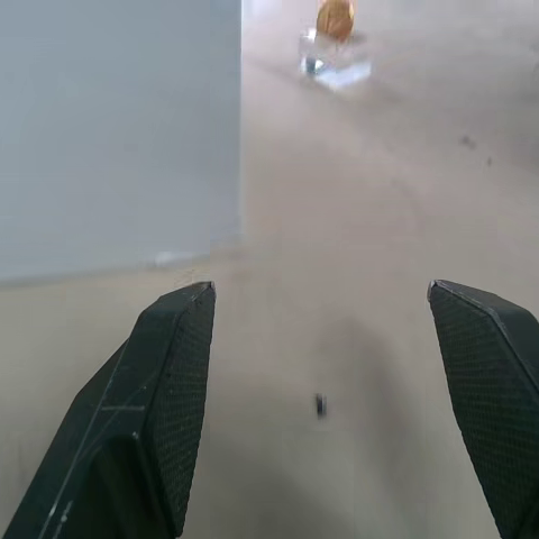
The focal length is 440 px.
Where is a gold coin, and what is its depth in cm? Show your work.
Position in the image: (335, 17)
Edge pixels: (317, 21), (353, 21)
Size in pixels = 353 - 317 = 36 px
Real size ~ 1.9 cm
Depth = focal length * real size / size in pixels = 440 * 1.9 / 36 = 23.2 cm
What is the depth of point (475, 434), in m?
0.080
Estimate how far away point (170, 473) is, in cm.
6.6
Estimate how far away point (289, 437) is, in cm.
9.6
